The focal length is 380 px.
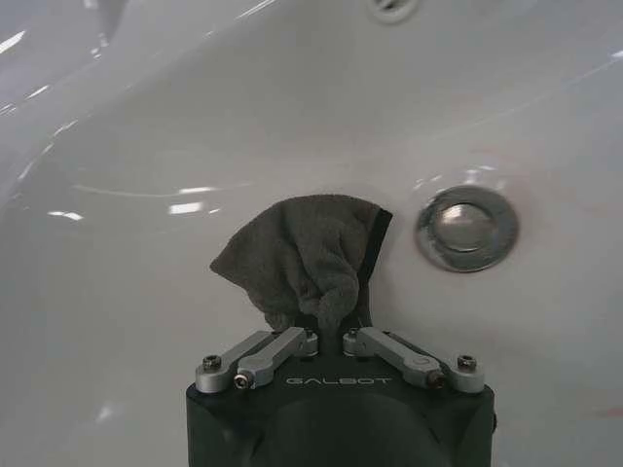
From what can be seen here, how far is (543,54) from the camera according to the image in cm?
20.3

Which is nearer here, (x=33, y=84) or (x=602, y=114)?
(x=602, y=114)

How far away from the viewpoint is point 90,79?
258mm

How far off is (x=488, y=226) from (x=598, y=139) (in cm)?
7.2

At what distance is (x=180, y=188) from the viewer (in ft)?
0.922

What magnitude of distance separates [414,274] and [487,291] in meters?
0.042

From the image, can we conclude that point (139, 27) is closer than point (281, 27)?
No

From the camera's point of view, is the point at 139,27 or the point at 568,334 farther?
the point at 139,27

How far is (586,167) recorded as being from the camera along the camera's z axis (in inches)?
8.17

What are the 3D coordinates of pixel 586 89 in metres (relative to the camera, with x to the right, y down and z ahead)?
(0.153, -0.080, 0.205)

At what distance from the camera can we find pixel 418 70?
219 millimetres

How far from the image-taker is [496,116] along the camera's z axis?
0.225 metres

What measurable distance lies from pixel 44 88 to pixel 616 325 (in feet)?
1.271

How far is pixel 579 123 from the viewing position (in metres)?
0.209

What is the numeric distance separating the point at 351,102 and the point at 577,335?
18.2cm

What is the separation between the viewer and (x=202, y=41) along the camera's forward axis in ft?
0.737

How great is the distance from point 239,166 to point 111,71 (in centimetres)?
10.5

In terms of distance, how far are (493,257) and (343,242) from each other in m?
0.095

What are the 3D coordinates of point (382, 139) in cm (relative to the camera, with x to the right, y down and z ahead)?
(4.9, -6.3, 24.8)

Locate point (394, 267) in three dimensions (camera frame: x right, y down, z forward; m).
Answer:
(0.056, 0.020, 0.242)

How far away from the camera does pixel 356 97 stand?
23.5 cm
